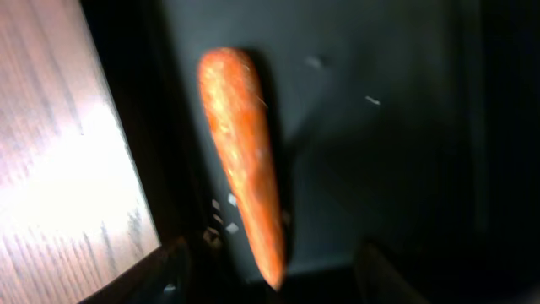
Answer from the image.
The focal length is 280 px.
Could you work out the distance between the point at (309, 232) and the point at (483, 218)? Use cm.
About 10.5 centimetres
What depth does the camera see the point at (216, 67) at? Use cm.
About 13.3 centimetres
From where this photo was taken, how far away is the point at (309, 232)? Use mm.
About 167 millimetres
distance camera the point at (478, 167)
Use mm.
About 157 millimetres
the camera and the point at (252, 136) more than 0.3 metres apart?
No
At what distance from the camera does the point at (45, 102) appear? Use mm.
About 151 millimetres
